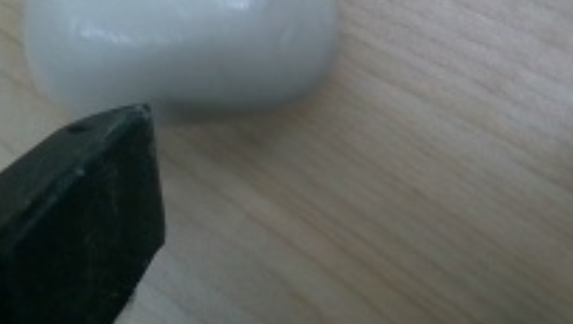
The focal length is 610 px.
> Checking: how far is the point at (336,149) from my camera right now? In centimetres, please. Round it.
12 cm
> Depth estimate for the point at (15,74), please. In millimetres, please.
128 mm
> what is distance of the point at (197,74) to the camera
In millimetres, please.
98 mm
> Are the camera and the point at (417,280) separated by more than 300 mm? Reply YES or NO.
NO
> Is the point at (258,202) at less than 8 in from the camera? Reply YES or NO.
YES
